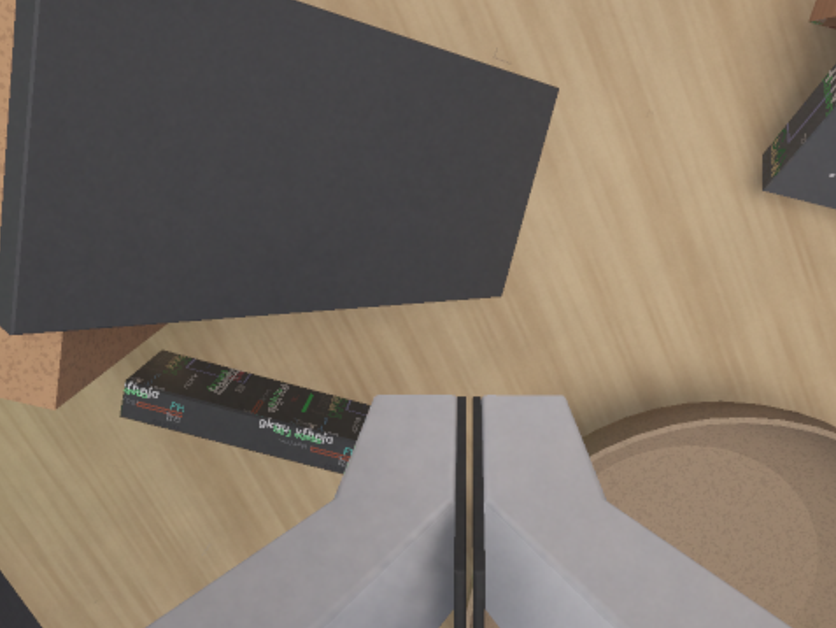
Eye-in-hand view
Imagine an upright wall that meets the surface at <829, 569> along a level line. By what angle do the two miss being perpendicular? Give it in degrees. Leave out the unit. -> 32
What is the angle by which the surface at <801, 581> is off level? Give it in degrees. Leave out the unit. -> 0
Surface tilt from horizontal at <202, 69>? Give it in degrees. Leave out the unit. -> 51
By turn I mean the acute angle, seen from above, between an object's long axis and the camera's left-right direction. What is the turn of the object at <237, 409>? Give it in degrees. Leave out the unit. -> 15
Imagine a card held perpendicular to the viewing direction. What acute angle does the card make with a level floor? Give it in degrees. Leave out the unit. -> 16
